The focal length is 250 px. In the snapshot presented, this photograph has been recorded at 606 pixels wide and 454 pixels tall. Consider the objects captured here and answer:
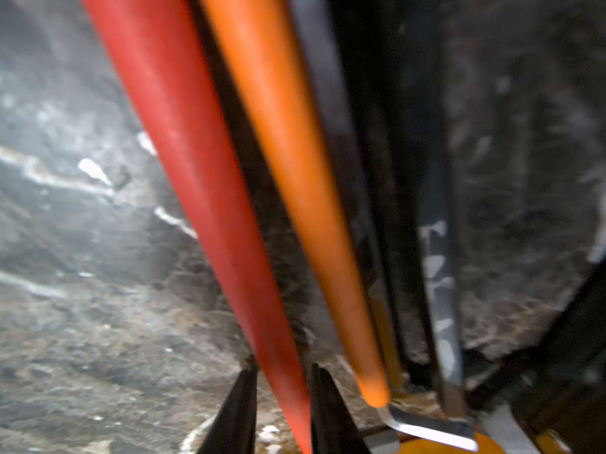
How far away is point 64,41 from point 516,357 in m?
0.181

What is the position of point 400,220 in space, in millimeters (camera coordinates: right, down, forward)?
(25, -2, 70)

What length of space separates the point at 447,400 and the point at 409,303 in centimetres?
4.9

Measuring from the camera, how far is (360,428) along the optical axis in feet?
0.471

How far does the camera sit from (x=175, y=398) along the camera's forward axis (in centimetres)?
9.5

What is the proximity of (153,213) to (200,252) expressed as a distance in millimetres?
14

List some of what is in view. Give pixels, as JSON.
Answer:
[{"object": "red-sleeved hex key", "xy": [195, 177]}]

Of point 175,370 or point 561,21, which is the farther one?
point 175,370

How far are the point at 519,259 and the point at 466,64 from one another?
6.4cm

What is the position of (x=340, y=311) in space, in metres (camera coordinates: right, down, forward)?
(0.010, 0.022, 0.071)

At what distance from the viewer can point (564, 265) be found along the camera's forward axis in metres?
0.092

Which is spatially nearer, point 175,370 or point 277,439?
point 175,370

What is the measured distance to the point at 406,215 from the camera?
0.067 meters

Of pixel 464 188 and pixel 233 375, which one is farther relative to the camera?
pixel 233 375

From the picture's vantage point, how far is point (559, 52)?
55 millimetres

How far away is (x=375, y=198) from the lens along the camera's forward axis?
2.57 inches

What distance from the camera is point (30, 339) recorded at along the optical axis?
0.067m

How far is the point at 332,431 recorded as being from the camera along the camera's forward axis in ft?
0.210
